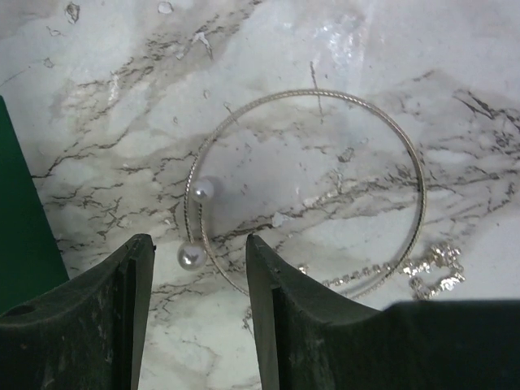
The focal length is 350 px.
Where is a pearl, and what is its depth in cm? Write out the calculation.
Pixel: (192, 256)
Opposite edges: (178, 256), (206, 256)
Apparent size = 206 − 178 = 28 px
True size ≈ 1.5 cm
Distance from the camera = focal length × true size ÷ apparent size = 350 × 1.5 ÷ 28 = 18.8 cm
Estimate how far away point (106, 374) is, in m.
0.084
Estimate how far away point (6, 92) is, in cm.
16.8
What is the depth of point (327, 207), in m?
0.170
